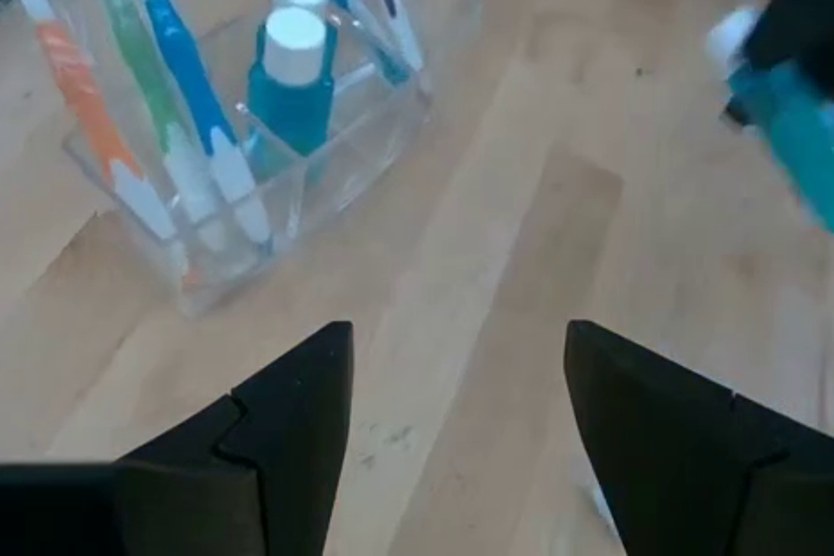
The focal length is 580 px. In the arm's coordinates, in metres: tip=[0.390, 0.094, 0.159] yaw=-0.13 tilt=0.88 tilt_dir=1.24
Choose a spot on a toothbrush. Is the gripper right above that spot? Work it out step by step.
Toothbrush: pixel (173, 34)
Spot straight below the gripper: (338, 464)
Error right in the picture ≈ -0.079 m
Error up in the picture ≈ 0.120 m
Picture right, in the arm's axes = (cos(yaw), sin(yaw)) = (cos(-0.13), sin(-0.13)) = (0.992, -0.130)
Picture up, in the arm's axes = (-sin(yaw), cos(yaw)) = (0.130, 0.992)
Move = error right × picture right + error up × picture up = -0.079 × (0.992, -0.130) + 0.120 × (0.130, 0.992) = (-0.063, 0.129) m
Target = tip + move = (0.390, 0.094) + (-0.063, 0.129) = (0.327, 0.223) m
Length of the move = √((-0.063)² + 0.129²) = 0.144 m
Lined up (within 0.02 m)? 0.144 ≥ 0.02, so no
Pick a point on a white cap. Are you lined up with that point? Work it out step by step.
White cap: pixel (293, 52)
Spot straight below the gripper: (338, 464)
Error right in the picture ≈ -0.038 m
Error up in the picture ≈ 0.132 m
Picture right, in the arm's axes = (cos(yaw), sin(yaw)) = (cos(-0.13), sin(-0.13)) = (0.992, -0.130)
Picture up, in the arm's axes = (-sin(yaw), cos(yaw)) = (0.130, 0.992)
Move = error right × picture right + error up × picture up = -0.038 × (0.992, -0.130) + 0.132 × (0.130, 0.992) = (-0.021, 0.136) m
Target = tip + move = (0.390, 0.094) + (-0.021, 0.136) = (0.369, 0.230) m
Length of the move = √((-0.021)² + 0.136²) = 0.138 m
Lined up (within 0.02 m)? 0.138 ≥ 0.02, so no
